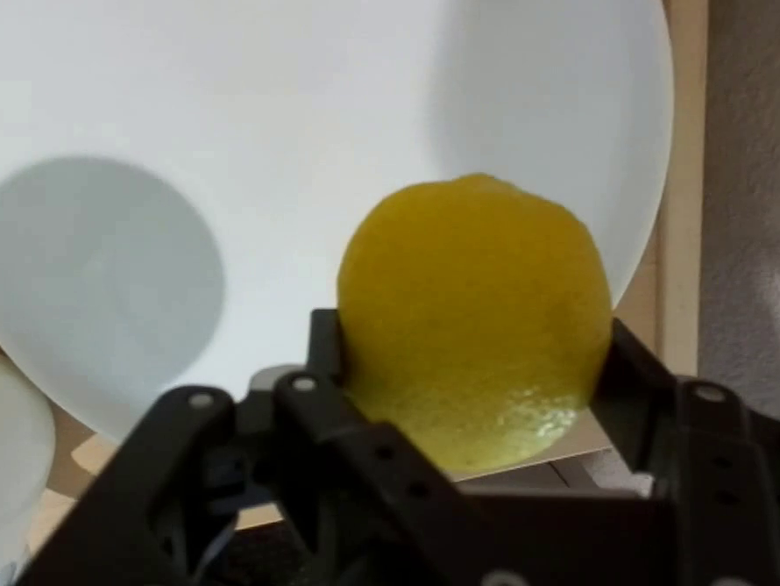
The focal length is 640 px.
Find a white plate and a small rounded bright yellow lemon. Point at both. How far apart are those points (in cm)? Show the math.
White plate: pixel (180, 106), depth ≈ 22.3 cm
Small rounded bright yellow lemon: pixel (477, 297), depth ≈ 14.0 cm
Difference across the image ≈ 10.8 cm
Depth difference = 22.3 − 14.0 = 8.3 cm
Straight-line distance = √(difference across the image² + depth difference²) = √(10.8² + 8.3²) = 13.6 cm
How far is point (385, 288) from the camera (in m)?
0.145
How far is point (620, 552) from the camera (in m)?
0.085
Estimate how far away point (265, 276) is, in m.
0.248
